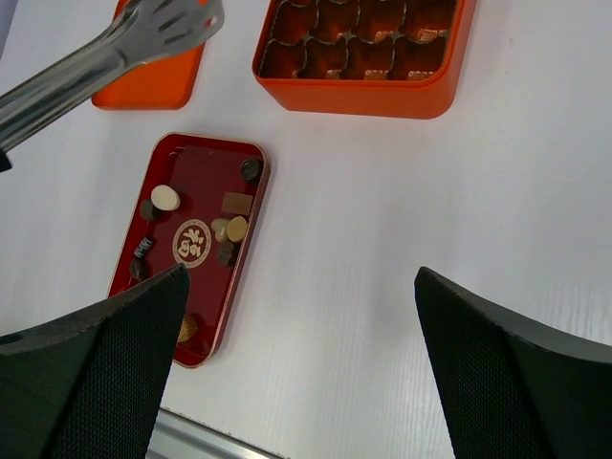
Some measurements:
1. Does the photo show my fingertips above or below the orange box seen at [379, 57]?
The fingertips appear below the orange box seen at [379, 57] in the photo.
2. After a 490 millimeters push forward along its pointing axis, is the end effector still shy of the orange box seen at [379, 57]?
no
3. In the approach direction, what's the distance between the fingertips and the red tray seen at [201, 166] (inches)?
The red tray seen at [201, 166] is 10.0 inches ahead.
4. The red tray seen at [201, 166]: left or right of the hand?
Left, as far as I can tell.
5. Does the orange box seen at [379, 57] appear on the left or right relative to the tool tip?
The answer is right.
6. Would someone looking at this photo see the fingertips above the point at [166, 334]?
Yes.
